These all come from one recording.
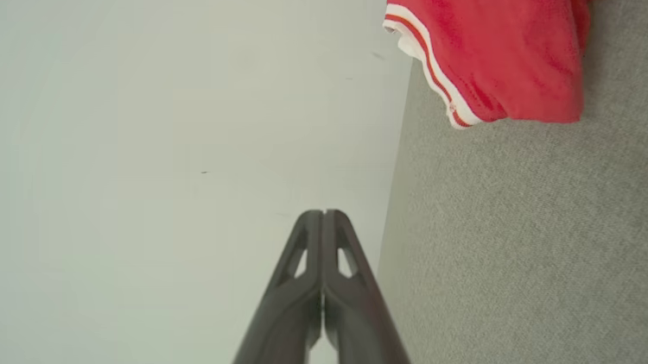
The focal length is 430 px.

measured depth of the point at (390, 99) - 56.3 centimeters
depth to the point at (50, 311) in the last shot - 63.3 centimeters
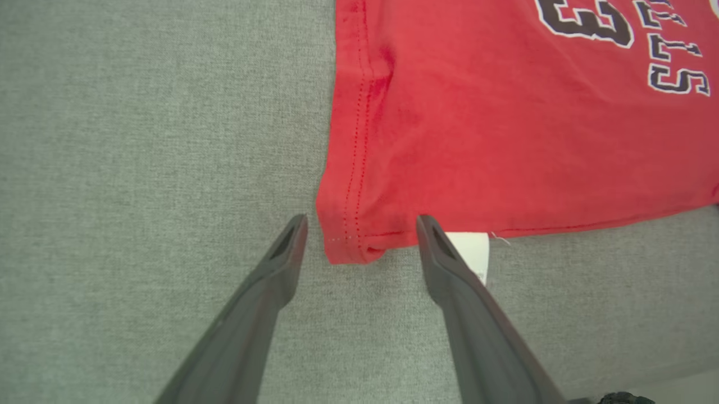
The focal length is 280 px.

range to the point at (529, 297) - 13.1 centimeters
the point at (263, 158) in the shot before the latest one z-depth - 57.8 centimeters
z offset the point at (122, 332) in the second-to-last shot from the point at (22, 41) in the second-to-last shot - 19.5 centimeters
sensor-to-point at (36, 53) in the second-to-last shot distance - 48.1 centimeters
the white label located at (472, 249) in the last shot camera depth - 12.4 centimeters
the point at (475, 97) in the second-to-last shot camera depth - 17.5 centimeters
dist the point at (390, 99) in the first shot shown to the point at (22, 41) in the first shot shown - 43.5 centimeters
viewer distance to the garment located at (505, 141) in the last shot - 13.9 centimeters
